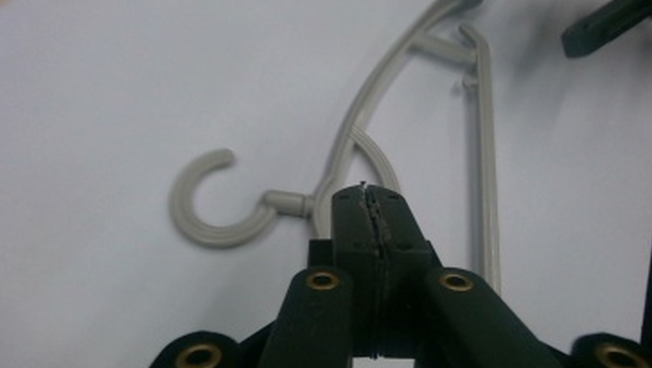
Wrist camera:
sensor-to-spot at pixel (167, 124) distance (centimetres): 27
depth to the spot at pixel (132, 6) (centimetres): 33
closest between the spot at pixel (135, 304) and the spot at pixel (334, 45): spot at pixel (135, 304)
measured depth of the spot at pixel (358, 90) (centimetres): 29
